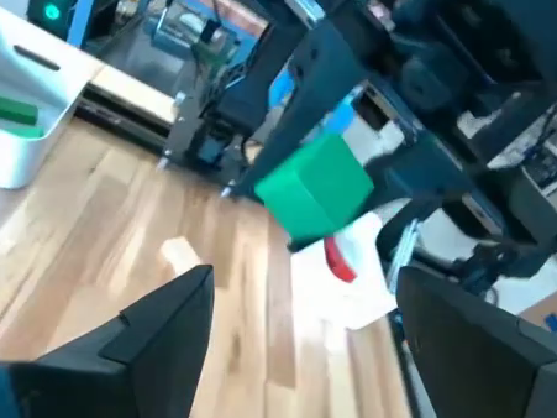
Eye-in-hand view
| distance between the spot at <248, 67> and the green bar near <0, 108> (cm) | 31.4 |
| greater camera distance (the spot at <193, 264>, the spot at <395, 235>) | spot at <395, 235> |
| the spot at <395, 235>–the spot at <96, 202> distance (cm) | 49.7 |
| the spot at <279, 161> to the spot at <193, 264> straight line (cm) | 36.6 |
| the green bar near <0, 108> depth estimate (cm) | 49.0 |
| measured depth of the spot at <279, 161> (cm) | 17.2 |
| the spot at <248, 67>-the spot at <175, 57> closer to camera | spot at <248, 67> |
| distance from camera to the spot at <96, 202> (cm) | 49.7 |
